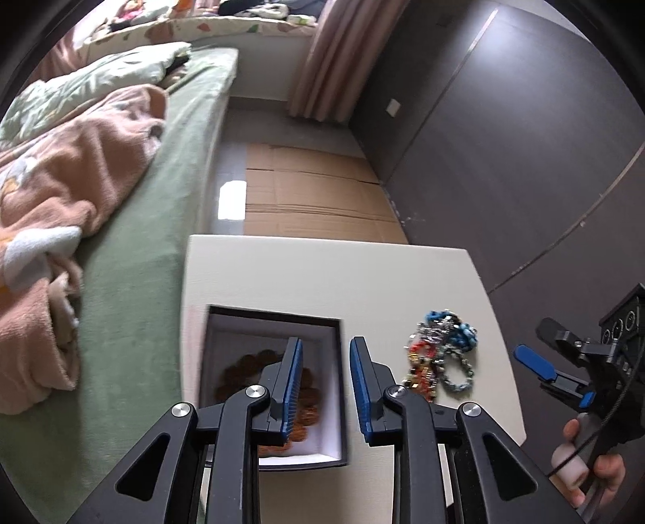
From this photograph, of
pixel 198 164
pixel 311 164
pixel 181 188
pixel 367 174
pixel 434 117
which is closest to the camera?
pixel 181 188

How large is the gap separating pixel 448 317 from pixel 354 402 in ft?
0.56

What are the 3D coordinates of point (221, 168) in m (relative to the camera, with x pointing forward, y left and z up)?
(0.939, 0.449, 0.487)

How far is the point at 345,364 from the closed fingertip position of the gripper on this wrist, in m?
0.12

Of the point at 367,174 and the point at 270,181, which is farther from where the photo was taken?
the point at 367,174

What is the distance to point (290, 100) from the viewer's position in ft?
3.93

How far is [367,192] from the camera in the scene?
1.15 meters

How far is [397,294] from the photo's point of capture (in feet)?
0.99

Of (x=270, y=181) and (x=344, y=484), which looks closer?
(x=344, y=484)

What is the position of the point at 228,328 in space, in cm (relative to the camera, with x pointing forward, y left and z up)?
(17.9, 7.4, -3.7)

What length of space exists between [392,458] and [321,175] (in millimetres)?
1135

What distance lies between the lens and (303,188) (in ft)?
3.35

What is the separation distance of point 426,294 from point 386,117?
1.21m

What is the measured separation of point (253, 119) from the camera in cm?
122.0

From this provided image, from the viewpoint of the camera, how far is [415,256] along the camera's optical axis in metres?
0.35

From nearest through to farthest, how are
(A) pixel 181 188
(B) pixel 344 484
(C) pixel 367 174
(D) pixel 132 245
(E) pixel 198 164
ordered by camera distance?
(B) pixel 344 484
(D) pixel 132 245
(A) pixel 181 188
(E) pixel 198 164
(C) pixel 367 174

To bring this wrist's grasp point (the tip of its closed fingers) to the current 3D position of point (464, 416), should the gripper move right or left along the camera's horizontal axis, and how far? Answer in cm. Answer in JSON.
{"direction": "right", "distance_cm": 4.6}

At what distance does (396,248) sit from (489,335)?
0.677 ft

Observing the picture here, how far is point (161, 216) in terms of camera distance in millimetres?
252

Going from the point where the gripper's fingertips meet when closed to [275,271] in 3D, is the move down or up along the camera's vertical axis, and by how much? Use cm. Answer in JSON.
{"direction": "up", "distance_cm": 4.5}

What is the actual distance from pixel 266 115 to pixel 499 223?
1414mm

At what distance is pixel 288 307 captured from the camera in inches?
9.80

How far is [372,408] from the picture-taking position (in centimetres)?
7.5

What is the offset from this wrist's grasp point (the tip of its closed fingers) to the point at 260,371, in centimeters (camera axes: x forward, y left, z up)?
(6.2, 5.3, -4.2)

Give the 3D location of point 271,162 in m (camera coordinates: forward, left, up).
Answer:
(1.051, 0.247, 0.550)

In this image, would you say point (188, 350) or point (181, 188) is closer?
point (188, 350)

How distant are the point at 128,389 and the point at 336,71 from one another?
1550 millimetres
